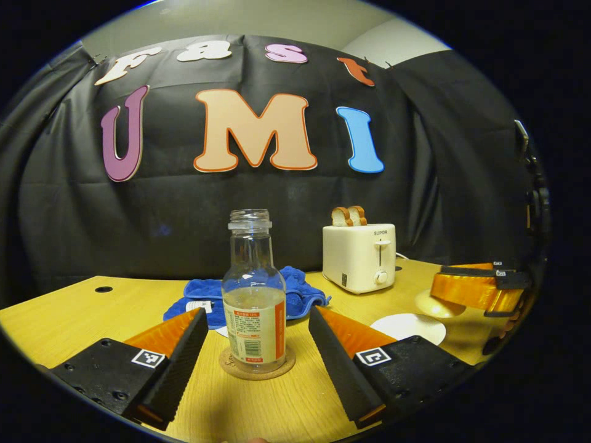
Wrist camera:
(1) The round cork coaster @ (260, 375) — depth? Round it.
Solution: About 15 centimetres from the camera.
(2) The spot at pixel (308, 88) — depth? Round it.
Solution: About 52 centimetres from the camera.
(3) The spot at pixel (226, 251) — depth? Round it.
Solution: About 48 centimetres from the camera.
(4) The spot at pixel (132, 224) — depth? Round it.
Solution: About 41 centimetres from the camera.
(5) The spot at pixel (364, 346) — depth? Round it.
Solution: About 9 centimetres from the camera.
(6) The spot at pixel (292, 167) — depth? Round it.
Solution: About 51 centimetres from the camera.
